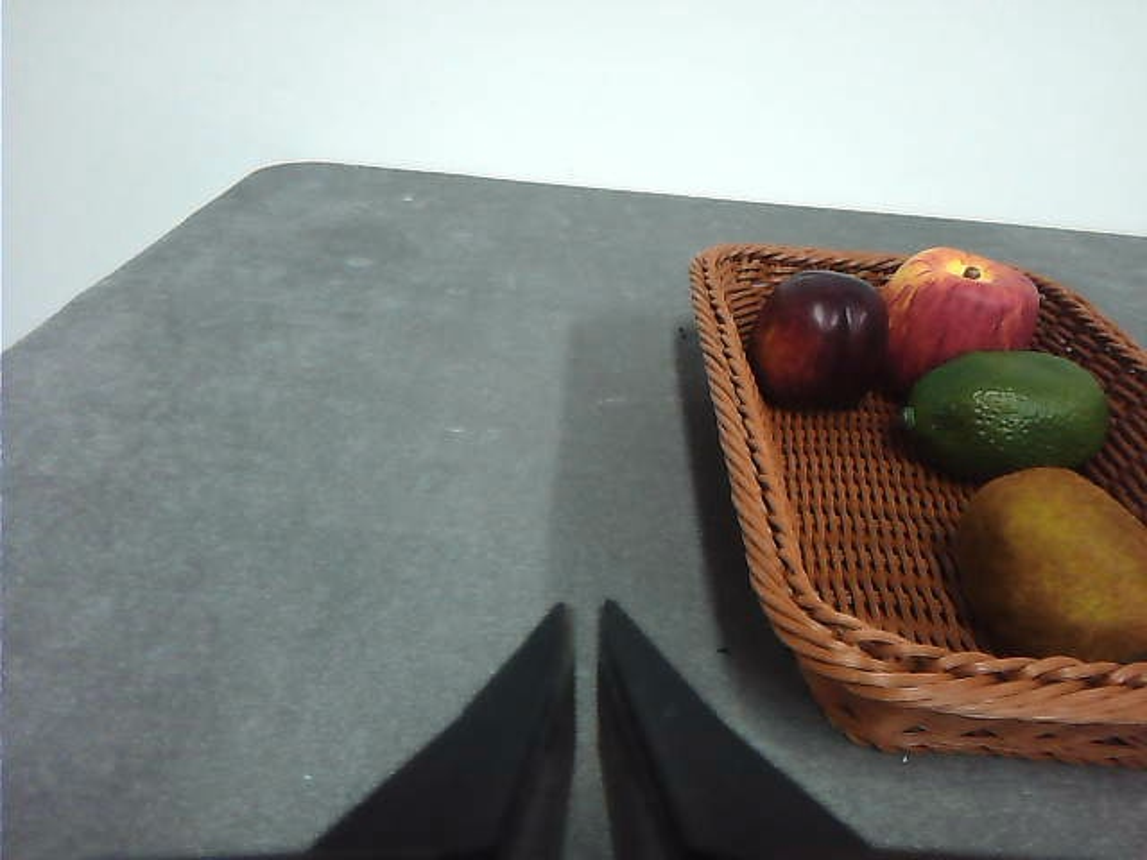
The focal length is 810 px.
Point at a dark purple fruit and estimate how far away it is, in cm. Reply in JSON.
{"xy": [821, 335], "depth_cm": 36.3}
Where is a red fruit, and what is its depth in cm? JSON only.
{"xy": [952, 305], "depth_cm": 36.5}
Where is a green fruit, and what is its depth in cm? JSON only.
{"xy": [1006, 411], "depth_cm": 32.5}
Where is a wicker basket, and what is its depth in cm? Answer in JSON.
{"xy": [845, 592], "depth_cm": 28.8}
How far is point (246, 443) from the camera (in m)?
0.350
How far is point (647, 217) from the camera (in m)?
0.655
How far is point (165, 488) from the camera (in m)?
0.321
